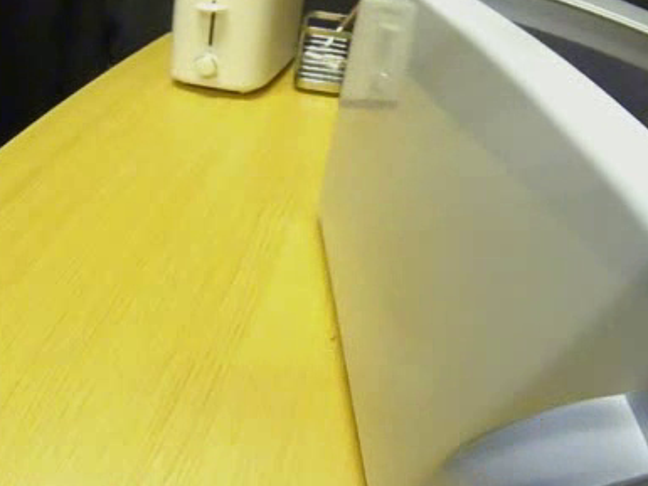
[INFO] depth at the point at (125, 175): 0.467 meters
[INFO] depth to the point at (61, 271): 0.358 meters
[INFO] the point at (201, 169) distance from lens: 0.496 meters
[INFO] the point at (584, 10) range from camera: 0.304 meters
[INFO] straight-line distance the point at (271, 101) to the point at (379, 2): 0.380 meters
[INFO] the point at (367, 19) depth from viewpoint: 0.306 meters
